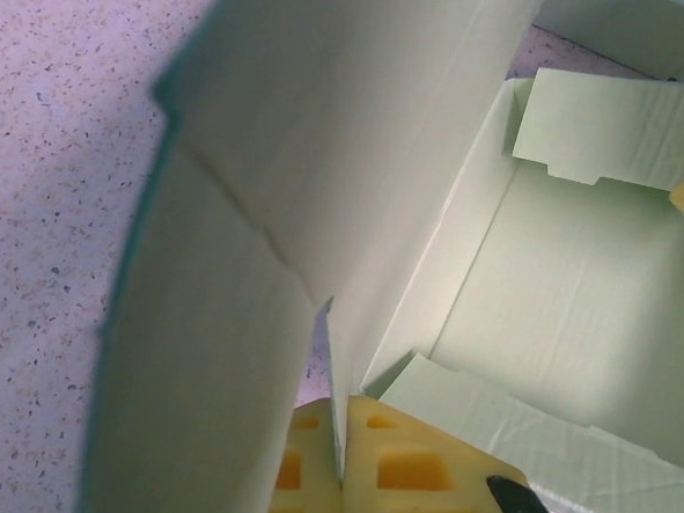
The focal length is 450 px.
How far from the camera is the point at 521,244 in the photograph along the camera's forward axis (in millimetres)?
211

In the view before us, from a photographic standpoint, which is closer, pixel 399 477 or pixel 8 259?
pixel 399 477

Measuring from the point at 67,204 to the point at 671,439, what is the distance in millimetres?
296

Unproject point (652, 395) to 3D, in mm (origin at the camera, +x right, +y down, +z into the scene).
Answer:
(132, 59, 191)

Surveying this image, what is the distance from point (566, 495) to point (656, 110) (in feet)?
0.462

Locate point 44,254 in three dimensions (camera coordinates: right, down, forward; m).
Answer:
(-0.147, -0.001, 0.220)

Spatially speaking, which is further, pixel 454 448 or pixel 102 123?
pixel 102 123

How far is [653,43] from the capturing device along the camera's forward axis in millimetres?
210

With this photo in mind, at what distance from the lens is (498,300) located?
8.18 inches

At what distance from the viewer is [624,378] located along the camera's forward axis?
19.5 cm

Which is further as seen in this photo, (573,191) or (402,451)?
(573,191)

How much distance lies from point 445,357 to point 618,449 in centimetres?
7.2

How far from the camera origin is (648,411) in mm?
189

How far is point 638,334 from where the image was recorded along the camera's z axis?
0.198 meters

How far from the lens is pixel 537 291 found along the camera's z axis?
0.680 feet

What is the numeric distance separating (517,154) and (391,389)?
115 millimetres

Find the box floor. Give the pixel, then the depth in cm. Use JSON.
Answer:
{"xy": [570, 307], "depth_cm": 20.4}

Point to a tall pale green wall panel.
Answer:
(350,156)

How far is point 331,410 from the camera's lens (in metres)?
0.075
